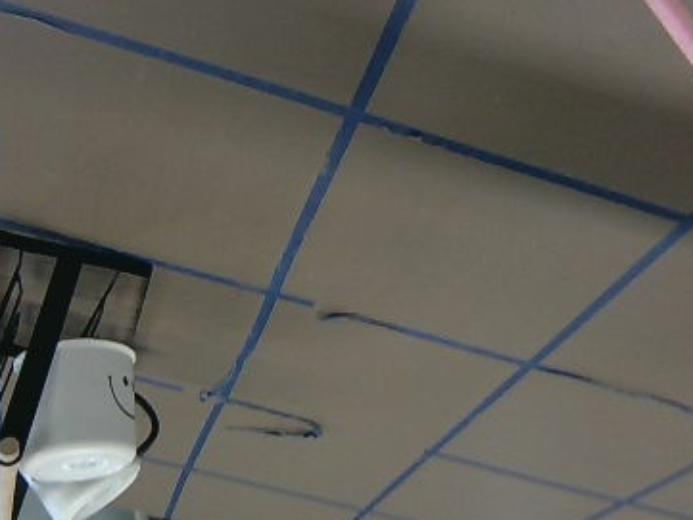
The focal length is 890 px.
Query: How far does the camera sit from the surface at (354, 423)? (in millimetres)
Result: 950 mm
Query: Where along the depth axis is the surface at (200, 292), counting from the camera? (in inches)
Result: 30.1 in
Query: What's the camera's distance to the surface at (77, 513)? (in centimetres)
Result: 77.5 cm
